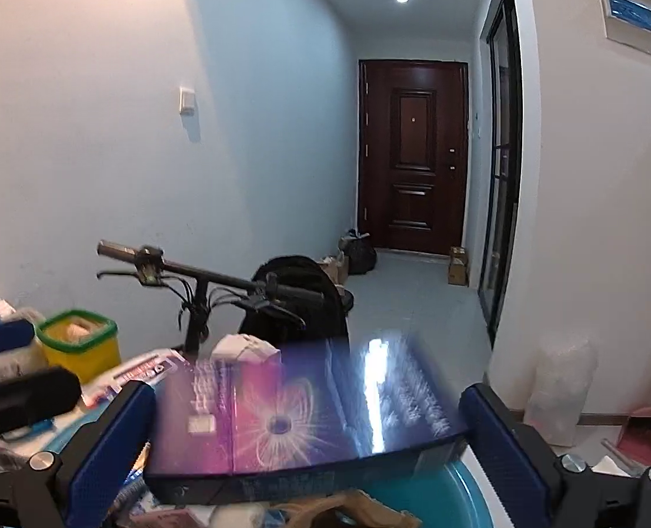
extra camera distance point [361, 282] compared to point [149, 369]:
2.68 metres
d(the basin at pixel [464, 527], point [366, 128]):
3.95 metres
Euclidean distance the long purple carton at pixel [301, 416] to point [361, 282]:
3.05 metres
direct distance point [149, 369]–point [393, 65]:
3.93 metres
camera-to-long purple carton at pixel [301, 416] distance:
0.10 metres
depth reading for the basin at pixel [464, 527]:
0.18 metres
depth at point [393, 65]:
3.46 metres
point [99, 473] camera distance:
0.06 metres
